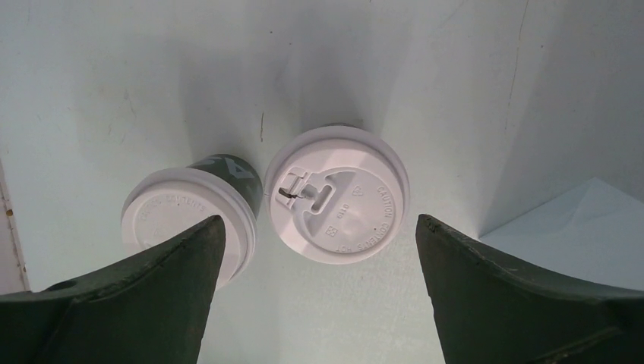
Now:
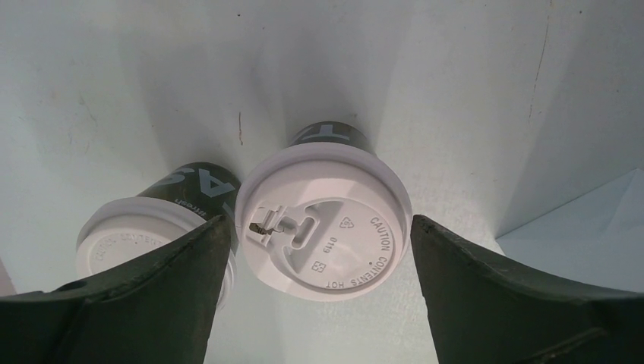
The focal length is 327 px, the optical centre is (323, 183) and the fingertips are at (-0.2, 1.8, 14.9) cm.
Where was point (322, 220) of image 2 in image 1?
[338, 188]
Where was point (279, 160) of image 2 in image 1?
[305, 137]
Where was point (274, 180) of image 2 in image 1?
[301, 152]
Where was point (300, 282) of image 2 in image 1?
[314, 245]
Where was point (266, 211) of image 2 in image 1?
[294, 178]
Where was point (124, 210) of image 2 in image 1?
[170, 176]
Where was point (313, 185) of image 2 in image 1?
[334, 155]
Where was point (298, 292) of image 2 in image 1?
[311, 254]
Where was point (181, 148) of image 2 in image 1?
[208, 141]
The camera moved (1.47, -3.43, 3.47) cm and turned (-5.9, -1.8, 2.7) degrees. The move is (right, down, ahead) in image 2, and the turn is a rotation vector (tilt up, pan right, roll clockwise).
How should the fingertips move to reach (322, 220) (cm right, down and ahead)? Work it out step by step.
Match in image 1: (338, 188)
Lens distortion: small
Corrected for the turn = (338, 188) rotated by (5.9, 1.8, -2.7) degrees = (348, 153)
Parallax in y = 153 - 220 = -67 px
Pixels from centre = 153 - 183 = -30 px
Depth = (focal length * move down - pixels from centre * move ahead) / parallax = (327 * (-3.43) - (-30) * 3.47) / (-67) = (-1121.61 - (-104.1)) / (-67) = -1017.51 / (-67) = 15.2 cm
Right of the camera = (x - centre x) * depth / focal length = (322 - 323) * 15.2 / 327 = 0.0 cm
Down from the camera = (y - centre y) * depth / focal length = (220 - 183) * 15.2 / 327 = 1.7 cm
From the fingertips = (right, down, depth) - fingertips = (0.0, 1.7, 15.2) - (-0.2, 1.8, 14.9) = (0.2, -0.1, 0.3) cm
Would closing now pinch that exact spot? yes
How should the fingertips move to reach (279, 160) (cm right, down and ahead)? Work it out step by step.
Match in image 1: (305, 137)
Lens distortion: small
Corrected for the turn = (305, 137) rotated by (5.9, 1.8, -2.7) degrees = (312, 103)
Parallax in y = 103 - 160 = -57 px
Pixels from centre = 103 - 183 = -80 px
Depth = (focal length * move down - pixels from centre * move ahead) / parallax = (327 * (-3.43) - (-80) * 3.47) / (-57) = (-1121.61 - (-277.6)) / (-57) = -844.01 / (-57) = 14.8 cm
Right of the camera = (x - centre x) * depth / focal length = (279 - 323) * 14.8 / 327 = -2.0 cm
Down from the camera = (y - centre y) * depth / focal length = (160 - 183) * 14.8 / 327 = -1.0 cm
From the fingertips = (right, down, depth) - fingertips = (-2.0, -1.0, 14.8) - (-0.2, 1.8, 14.9) = (-1.8, -2.8, -0.1) cm
Would closing now pinch that exact spot? no
